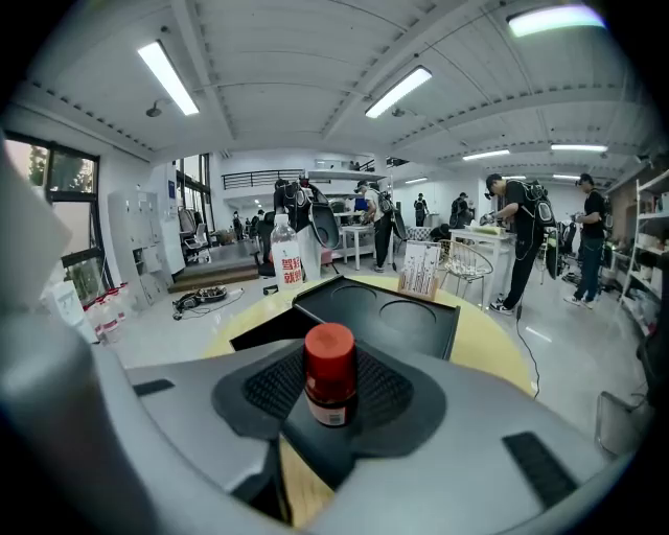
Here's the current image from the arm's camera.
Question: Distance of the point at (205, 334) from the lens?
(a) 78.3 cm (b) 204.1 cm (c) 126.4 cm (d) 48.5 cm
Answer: c

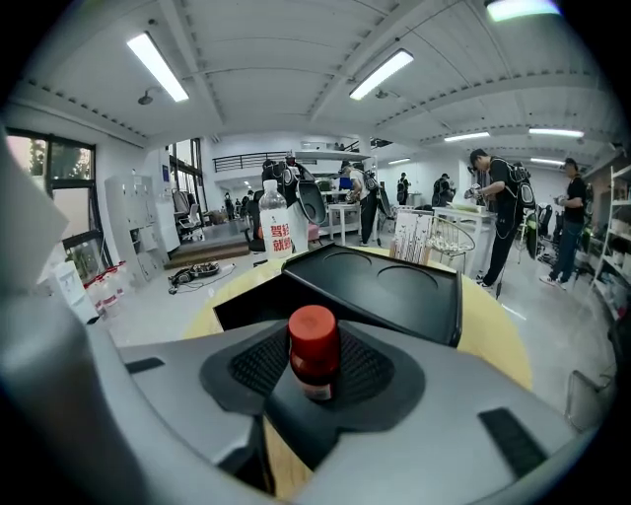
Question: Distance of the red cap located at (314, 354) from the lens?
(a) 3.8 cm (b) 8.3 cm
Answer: b

